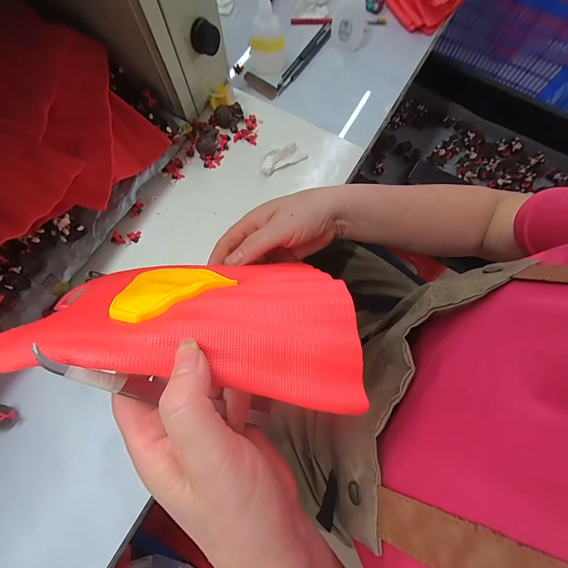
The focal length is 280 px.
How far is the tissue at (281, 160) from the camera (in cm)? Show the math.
Edges: (260, 170), (304, 150)
Actual size across the line of sight ≈ 6.2 cm
Size in the image = √((304 - 260)² + (170 - 150)²) = 48 px
Distance = focal length · actual size / size in the image = 280 · 6.2 / 48 = 36.2 cm
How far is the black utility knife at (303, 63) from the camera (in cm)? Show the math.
Edges: (331, 25), (277, 90)
Actual size across the line of sight ≈ 12.2 cm
Size in the image = √((331 - 277)² + (90 - 25)²) = 85 px
Distance = focal length · actual size / size in the image = 280 · 12.2 / 85 = 40.2 cm
